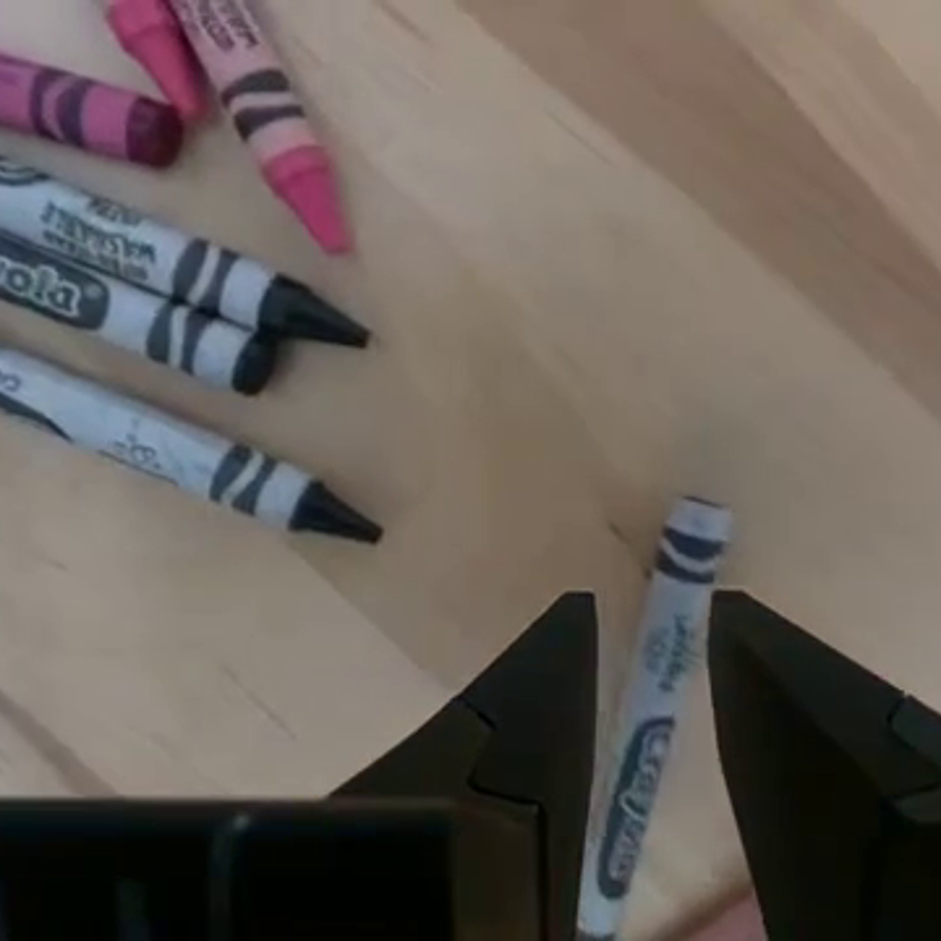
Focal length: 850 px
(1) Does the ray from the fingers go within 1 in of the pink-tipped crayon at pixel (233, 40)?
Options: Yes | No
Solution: No
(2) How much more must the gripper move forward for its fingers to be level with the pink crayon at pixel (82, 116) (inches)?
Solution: 0.7 in.
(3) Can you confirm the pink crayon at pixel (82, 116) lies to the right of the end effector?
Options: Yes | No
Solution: No
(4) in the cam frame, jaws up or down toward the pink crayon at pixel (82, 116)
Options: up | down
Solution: up
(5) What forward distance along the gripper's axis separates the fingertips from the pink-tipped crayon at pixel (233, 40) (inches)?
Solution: 0.9 in.
